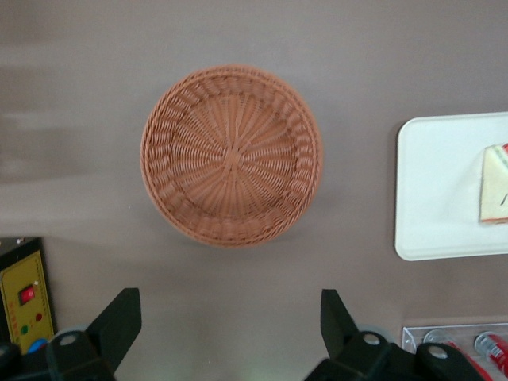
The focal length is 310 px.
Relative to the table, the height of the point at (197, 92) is 3.3 cm.
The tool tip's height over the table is 40.1 cm.
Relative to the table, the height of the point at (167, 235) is 0.0 cm.
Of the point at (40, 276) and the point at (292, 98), the point at (292, 98) is higher.
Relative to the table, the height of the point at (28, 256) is 4.8 cm.
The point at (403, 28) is 0.0 cm above the table.
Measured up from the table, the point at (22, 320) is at 8.6 cm.
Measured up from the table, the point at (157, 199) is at 5.2 cm.
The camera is 55.1 cm above the table.
